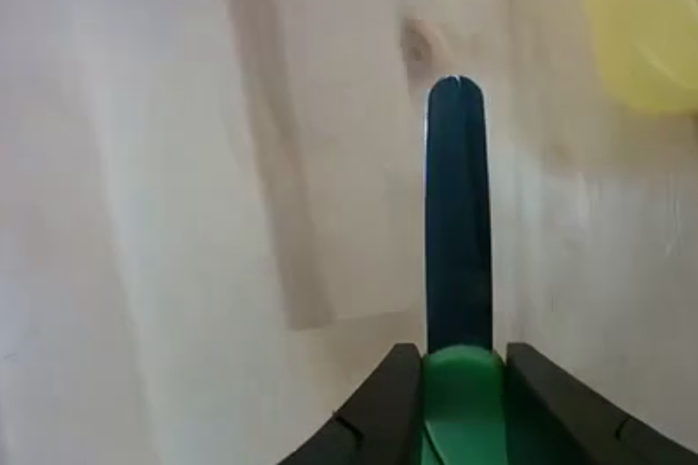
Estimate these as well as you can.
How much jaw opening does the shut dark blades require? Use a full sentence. The width of the shut dark blades is 1.1cm.
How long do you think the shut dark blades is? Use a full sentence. Tip to tip, the shut dark blades measure about 4.6cm.
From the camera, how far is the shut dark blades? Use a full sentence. Seen from the camera, the shut dark blades lie at a depth of 9.6cm.
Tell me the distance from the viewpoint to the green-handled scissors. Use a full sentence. The green-handled scissors are at a depth of 9.6cm.
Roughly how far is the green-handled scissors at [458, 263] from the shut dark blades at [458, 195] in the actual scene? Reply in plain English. Straight-line distance, the green-handled scissors to the shut dark blades: 1.2cm.
